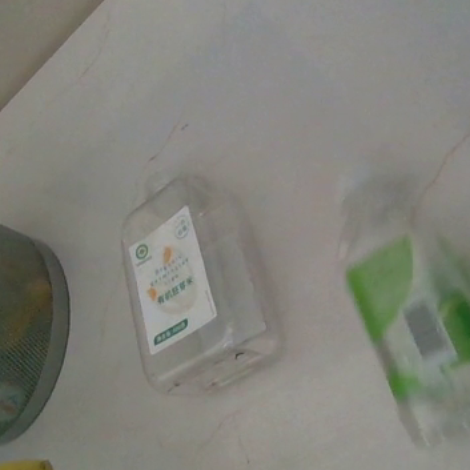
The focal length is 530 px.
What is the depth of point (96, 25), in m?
0.550
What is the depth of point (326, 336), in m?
0.340
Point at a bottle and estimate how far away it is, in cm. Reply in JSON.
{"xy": [203, 317], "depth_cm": 32.9}
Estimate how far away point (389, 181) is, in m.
0.338
